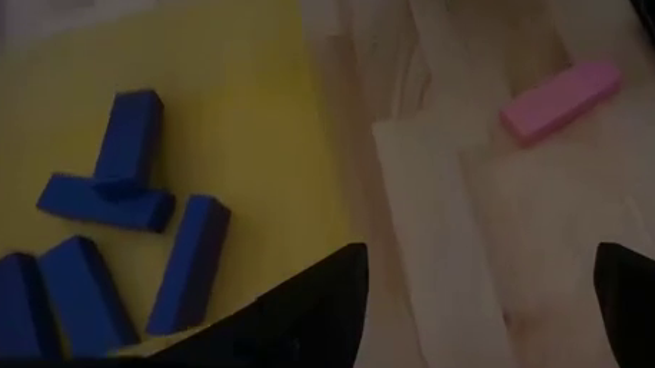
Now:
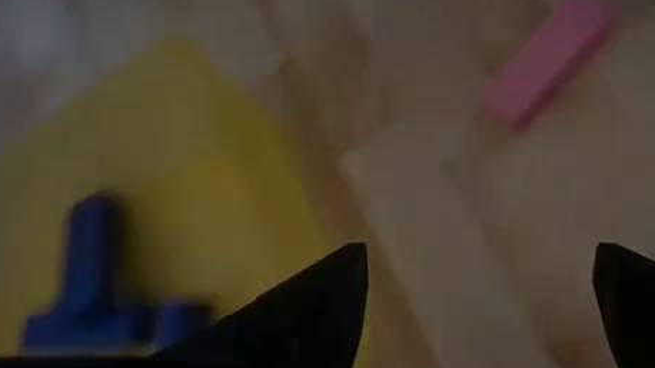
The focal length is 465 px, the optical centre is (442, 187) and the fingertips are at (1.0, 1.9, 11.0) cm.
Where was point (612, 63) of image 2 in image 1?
[609, 119]
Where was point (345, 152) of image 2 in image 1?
[378, 121]
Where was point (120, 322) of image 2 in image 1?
[143, 205]
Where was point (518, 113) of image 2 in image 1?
[527, 133]
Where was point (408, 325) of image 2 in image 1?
[397, 277]
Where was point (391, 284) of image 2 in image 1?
[391, 239]
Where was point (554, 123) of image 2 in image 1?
[553, 149]
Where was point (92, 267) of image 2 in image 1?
[132, 150]
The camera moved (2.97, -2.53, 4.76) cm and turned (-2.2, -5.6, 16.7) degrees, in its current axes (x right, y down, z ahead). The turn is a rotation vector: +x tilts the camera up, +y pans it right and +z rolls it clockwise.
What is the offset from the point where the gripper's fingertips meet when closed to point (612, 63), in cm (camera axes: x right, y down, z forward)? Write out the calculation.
In image 1: (609, 119)
Lens distortion: small
Corrected for the turn = (609, 119) rotated by (2.2, 5.6, -16.7) degrees = (632, 44)
Shift in x = 632 − 612 = 20 px
Pixels from centre = 632 − 442 = 190 px
Depth = (focal length × move right − pixels from centre × move ahead) / shift = (465 × 2.97 − 190 × 4.76) / 20 = (1381.05 − 904.4) / 20 = 476.65 / 20 = 23.8 cm
Right of the camera = (x − centre x) × depth / focal length = (612 − 442) × 23.8 / 465 = 8.7 cm
Down from the camera = (y − centre y) × depth / focal length = (63 − 187) × 23.8 / 465 = -6.3 cm
Offset = (right, down, depth) − fingertips = (8.7, -6.3, 23.8) − (1.0, 1.9, 11.0) = (7.7, -8.2, 12.8) cm
If I closed now, would that point be between the fingertips? no
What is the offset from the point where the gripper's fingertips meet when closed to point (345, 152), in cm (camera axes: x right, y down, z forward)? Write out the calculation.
In image 1: (378, 121)
Lens distortion: small
Corrected for the turn = (378, 121) rotated by (2.2, 5.6, -16.7) degrees = (404, 118)
Shift in x = 404 − 345 = 59 px
Pixels from centre = 404 − 442 = -38 px
Depth = (focal length × move right − pixels from centre × move ahead) / shift = (465 × 2.97 − (-38) × 4.76) / 59 = (1381.05 − (-180.88)) / 59 = 1561.93 / 59 = 26.5 cm
Right of the camera = (x − centre x) × depth / focal length = (345 − 442) × 26.5 / 465 = -5.5 cm
Down from the camera = (y − centre y) × depth / focal length = (152 − 187) × 26.5 / 465 = -2.0 cm
Offset = (right, down, depth) − fingertips = (-5.5, -2.0, 26.5) − (1.0, 1.9, 11.0) = (-6.5, -3.9, 15.5) cm
If I closed now, would that point be between the fingertips? no
